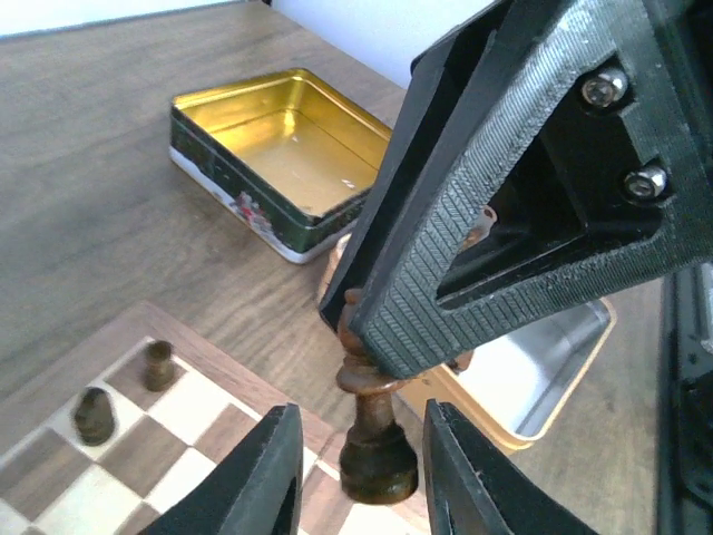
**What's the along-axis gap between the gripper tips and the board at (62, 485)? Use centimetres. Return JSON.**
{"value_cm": 6.6}

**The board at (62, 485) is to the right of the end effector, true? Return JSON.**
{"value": false}

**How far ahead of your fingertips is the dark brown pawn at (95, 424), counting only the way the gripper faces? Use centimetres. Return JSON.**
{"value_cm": 7.6}

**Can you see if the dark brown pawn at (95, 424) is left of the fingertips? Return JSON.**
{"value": true}

